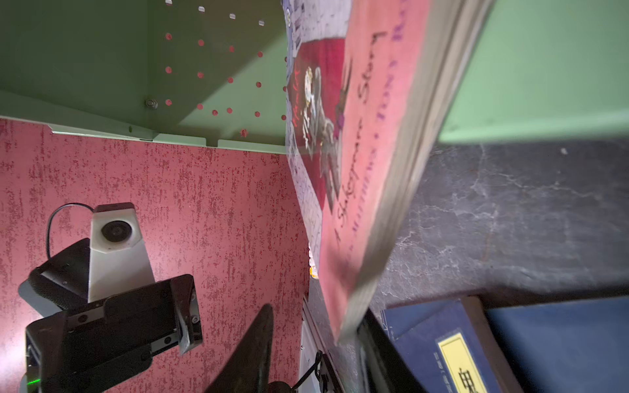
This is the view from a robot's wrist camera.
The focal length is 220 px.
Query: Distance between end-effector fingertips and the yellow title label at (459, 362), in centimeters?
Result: 12.3 centimeters
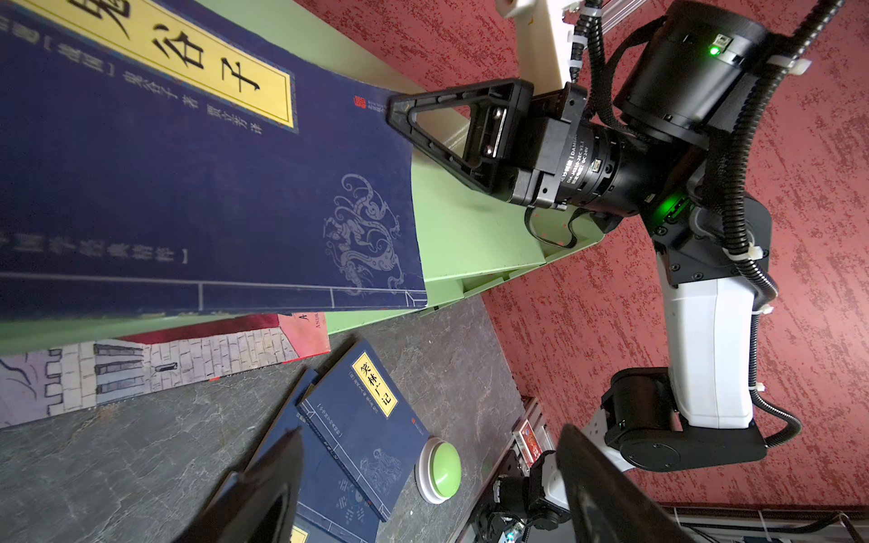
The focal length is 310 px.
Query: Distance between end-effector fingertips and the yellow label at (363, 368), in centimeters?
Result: 37.8 centimeters
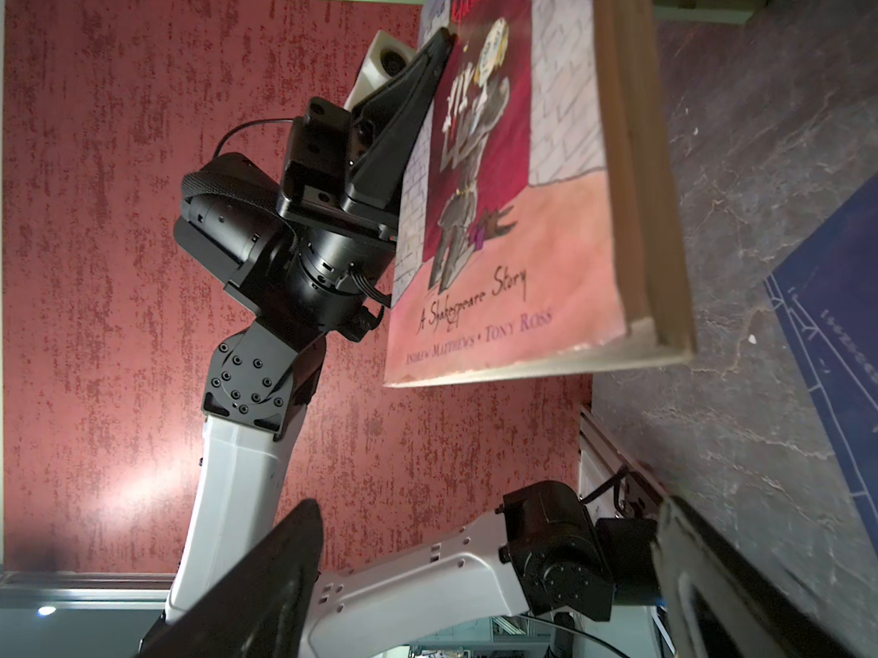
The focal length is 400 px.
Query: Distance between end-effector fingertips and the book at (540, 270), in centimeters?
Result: 5.8 centimeters
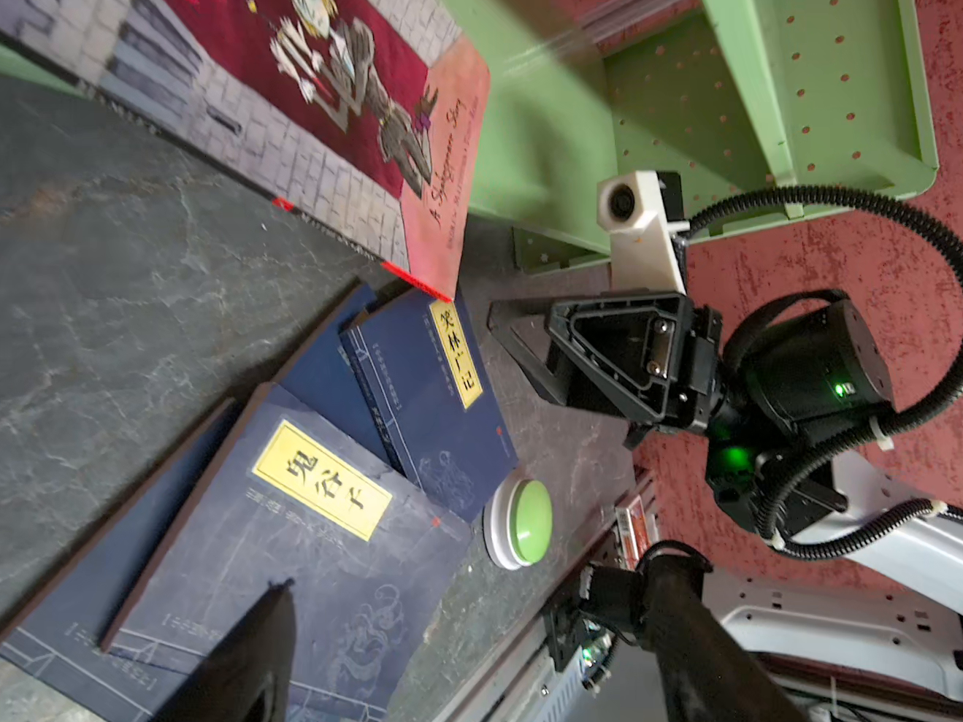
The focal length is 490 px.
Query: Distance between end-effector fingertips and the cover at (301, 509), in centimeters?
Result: 21.7 centimeters
